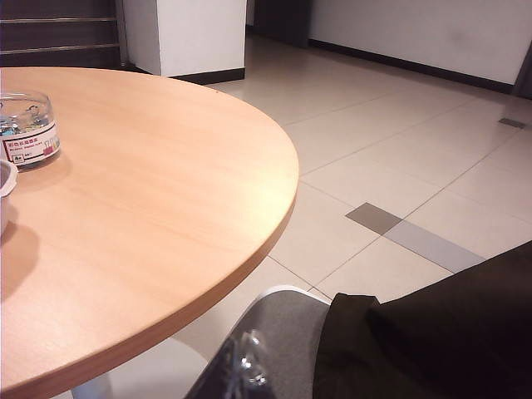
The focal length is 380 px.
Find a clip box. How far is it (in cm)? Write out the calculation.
Position in the image: (27, 128)
Endpoints: (30, 92), (30, 165)
Size in the image = 165 − 92 = 73 px
Actual size ≈ 8.3 cm
Distance from the camera = focal length × actual size / size in the image = 380 × 8.3 / 73 = 43.2 cm
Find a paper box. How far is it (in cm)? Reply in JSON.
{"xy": [4, 195], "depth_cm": 30.3}
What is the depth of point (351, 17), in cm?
477.9
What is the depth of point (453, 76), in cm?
425.5
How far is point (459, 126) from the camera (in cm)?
291.0
